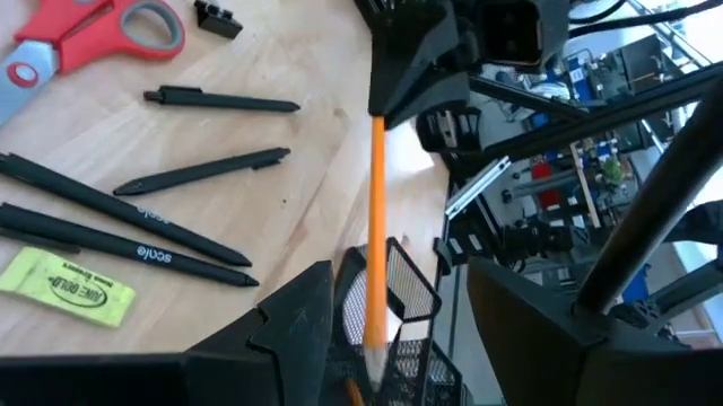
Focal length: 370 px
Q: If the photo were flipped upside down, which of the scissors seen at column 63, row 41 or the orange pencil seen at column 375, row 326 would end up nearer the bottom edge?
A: The scissors.
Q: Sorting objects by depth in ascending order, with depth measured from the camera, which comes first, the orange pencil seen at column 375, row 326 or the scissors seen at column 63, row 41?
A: The orange pencil.
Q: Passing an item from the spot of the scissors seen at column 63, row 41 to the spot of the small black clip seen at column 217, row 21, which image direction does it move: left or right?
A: Right.
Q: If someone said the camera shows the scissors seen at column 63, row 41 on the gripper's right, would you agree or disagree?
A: Disagree.
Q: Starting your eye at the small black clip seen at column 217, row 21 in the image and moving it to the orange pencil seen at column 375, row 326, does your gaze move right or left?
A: Right.
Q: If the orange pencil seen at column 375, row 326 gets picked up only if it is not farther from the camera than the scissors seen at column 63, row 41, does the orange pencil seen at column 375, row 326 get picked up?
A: Yes.
